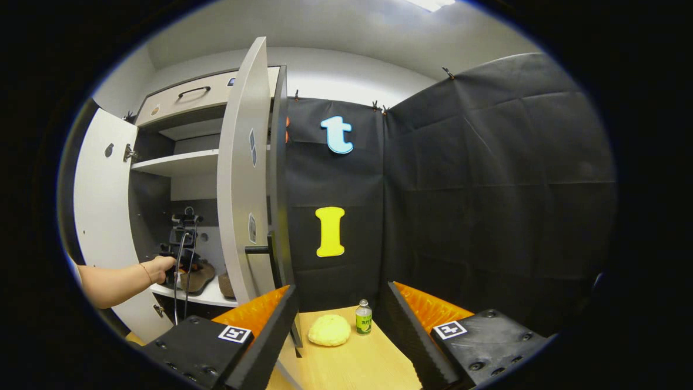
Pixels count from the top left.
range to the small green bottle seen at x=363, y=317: 0.573 m
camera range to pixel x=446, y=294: 0.692 m
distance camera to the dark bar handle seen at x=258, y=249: 0.183 m
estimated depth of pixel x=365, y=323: 0.570 m
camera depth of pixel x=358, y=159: 1.173 m
